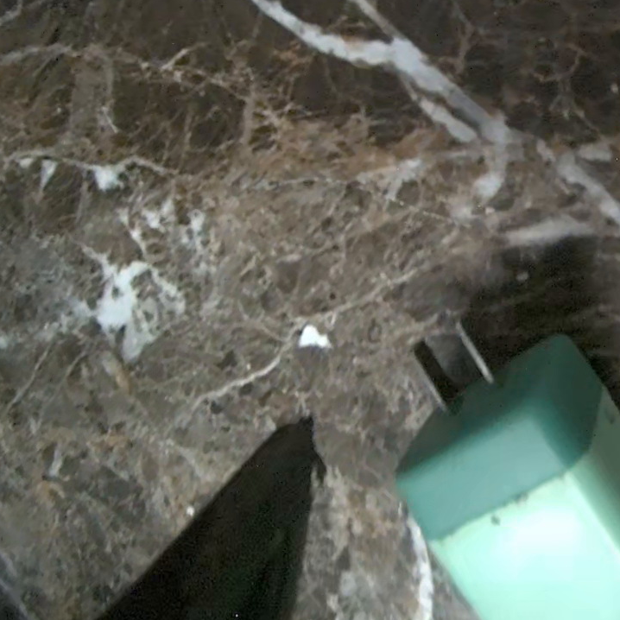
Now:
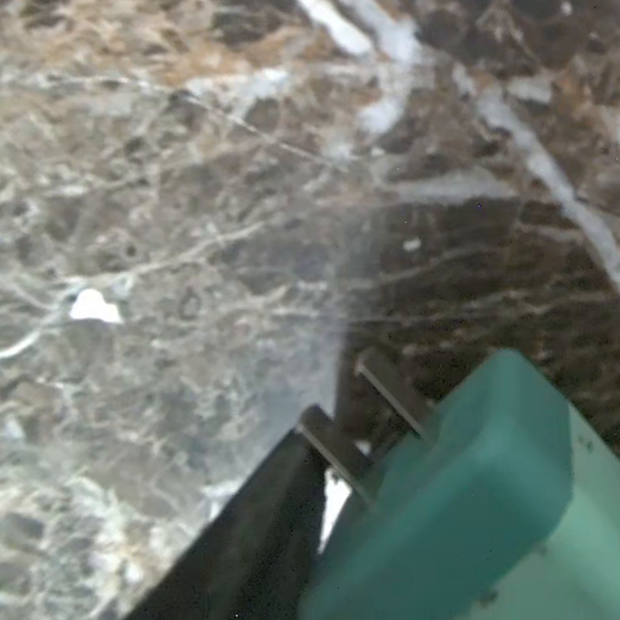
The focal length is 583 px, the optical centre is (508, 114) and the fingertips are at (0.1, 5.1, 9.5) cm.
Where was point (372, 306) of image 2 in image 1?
[499, 324]
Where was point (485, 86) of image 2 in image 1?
[561, 154]
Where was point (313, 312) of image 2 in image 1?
[458, 331]
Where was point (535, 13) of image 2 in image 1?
[592, 95]
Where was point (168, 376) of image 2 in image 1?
[365, 383]
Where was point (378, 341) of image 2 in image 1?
[507, 350]
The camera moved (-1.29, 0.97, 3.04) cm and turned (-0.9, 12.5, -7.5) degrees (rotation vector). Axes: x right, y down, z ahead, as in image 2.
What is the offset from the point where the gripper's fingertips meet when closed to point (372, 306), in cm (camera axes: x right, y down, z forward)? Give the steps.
In image 1: (499, 324)
Lens distortion: small, but non-square pixels can throw off triangulation
Depth ≈ 9.8 cm
Right of the camera ≈ -2.3 cm
Down from the camera ≈ 3.0 cm
From the fingertips = (right, down, depth) - fingertips = (-2.3, 3.0, 9.8) - (0.1, 5.1, 9.5) = (-2.4, -2.1, 0.3) cm
Between the fingers? maybe
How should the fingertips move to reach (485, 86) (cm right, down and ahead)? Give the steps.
In image 1: (561, 154)
Lens distortion: small, but non-square pixels can throw off triangulation
Depth ≈ 9.3 cm
Right of the camera = (x - centre x) * depth / focal length = (485 - 508) * 9.3 / 583 = -0.4 cm
Down from the camera = (y - centre y) * depth / focal length = (86 - 114) * 9.3 / 583 = -0.4 cm
From the fingertips = (right, down, depth) - fingertips = (-0.4, -0.4, 9.3) - (0.1, 5.1, 9.5) = (-0.5, -5.5, -0.2) cm
Between the fingers? no
